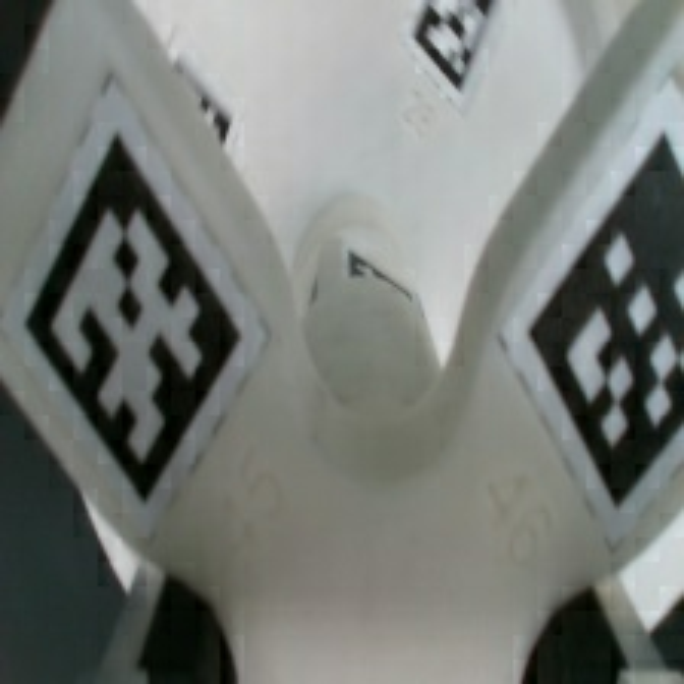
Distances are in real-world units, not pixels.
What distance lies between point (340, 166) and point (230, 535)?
110 mm

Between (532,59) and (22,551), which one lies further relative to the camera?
(22,551)

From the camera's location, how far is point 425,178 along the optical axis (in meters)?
0.168

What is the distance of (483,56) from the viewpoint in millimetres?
161

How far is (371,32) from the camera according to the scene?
158mm

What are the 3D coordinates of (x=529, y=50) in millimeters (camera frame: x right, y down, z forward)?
(61, -53, 161)

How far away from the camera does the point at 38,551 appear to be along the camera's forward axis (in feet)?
0.635

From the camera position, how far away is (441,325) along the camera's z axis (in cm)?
17.9

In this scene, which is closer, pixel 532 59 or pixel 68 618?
pixel 532 59

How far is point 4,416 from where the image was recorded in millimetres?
182

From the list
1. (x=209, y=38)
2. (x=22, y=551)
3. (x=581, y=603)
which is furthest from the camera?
(x=22, y=551)

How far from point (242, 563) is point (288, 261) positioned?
10.7 cm

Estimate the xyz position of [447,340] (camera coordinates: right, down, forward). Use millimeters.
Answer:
(38, 1, 180)

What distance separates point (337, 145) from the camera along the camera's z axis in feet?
0.541

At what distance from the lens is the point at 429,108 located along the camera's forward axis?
163 millimetres

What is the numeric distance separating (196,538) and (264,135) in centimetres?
10.9

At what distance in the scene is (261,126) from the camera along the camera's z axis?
0.163 m

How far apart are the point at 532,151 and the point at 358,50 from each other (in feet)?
0.208

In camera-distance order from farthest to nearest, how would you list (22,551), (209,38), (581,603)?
1. (22,551)
2. (209,38)
3. (581,603)

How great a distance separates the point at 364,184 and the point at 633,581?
0.125m

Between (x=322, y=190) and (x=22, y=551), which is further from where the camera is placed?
(x=22, y=551)

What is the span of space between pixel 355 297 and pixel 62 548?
5.99 inches

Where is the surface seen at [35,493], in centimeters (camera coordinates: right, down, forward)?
(-12.2, 3.4, 18.9)
